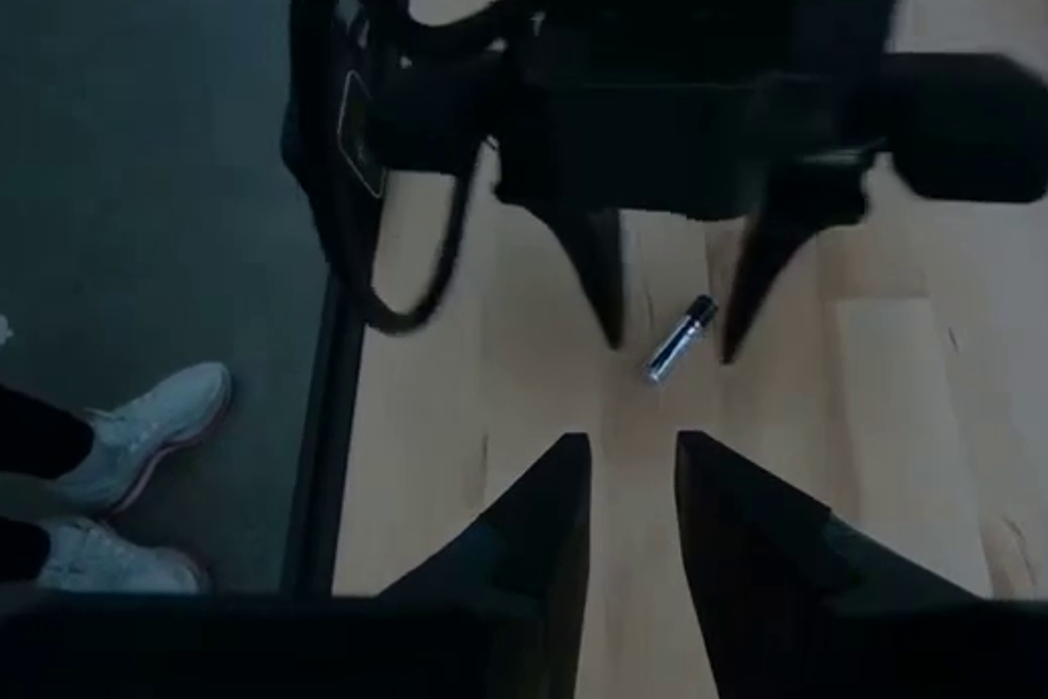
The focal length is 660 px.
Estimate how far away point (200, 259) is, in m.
1.341
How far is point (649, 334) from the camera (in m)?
0.276
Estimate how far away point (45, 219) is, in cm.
140.2
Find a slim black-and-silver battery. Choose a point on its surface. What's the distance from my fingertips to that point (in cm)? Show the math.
Where the fingertips would meet: at (626, 451), depth ≈ 10.9 cm
Slim black-and-silver battery: at (703, 308), depth ≈ 27.7 cm
Forward = object depth - fingertip depth = 27.7 - 10.9 = 16.8 cm
Right of the fingertips ≈ 4.9 cm
Down from the fingertips ≈ -3.2 cm
Distance = √(forward² + right² + down²) = √(16.8² + 4.9² + (-3.2)²) = 17.8 cm
